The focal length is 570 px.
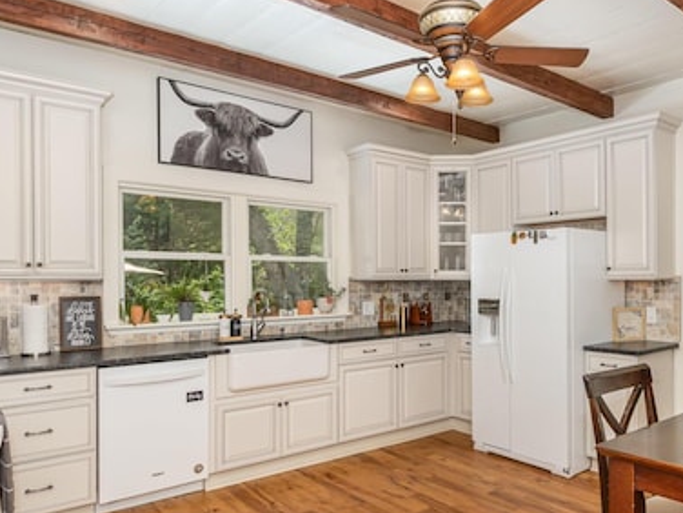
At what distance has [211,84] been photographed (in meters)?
4.42

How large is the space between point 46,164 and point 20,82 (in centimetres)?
44

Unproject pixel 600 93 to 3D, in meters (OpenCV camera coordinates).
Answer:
(2.05, -1.28, 4.35)

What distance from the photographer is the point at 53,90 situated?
12.0 feet

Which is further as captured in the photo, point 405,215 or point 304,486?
point 405,215

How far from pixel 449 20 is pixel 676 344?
283 centimetres

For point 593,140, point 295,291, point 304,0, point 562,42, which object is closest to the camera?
point 304,0

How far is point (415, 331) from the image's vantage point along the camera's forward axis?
472 cm

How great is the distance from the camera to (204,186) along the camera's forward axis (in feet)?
14.4

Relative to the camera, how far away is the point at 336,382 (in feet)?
14.0

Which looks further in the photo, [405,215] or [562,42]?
[405,215]

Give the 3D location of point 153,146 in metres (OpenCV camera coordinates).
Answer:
(-1.23, -0.73, 4.21)

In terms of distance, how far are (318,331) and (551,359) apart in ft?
6.20

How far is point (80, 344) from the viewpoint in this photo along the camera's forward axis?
3.87 metres

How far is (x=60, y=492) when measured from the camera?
3.30 meters

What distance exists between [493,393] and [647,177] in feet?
6.30

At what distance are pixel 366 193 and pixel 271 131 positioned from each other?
887mm

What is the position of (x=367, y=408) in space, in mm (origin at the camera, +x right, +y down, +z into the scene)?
(217, 1171, 4385)

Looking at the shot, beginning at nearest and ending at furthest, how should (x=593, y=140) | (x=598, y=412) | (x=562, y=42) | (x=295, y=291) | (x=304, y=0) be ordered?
(x=598, y=412) < (x=304, y=0) < (x=562, y=42) < (x=593, y=140) < (x=295, y=291)

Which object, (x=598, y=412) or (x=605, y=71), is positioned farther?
(x=605, y=71)

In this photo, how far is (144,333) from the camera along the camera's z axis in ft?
13.4

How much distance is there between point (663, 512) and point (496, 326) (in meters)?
2.50

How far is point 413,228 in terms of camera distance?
508 cm
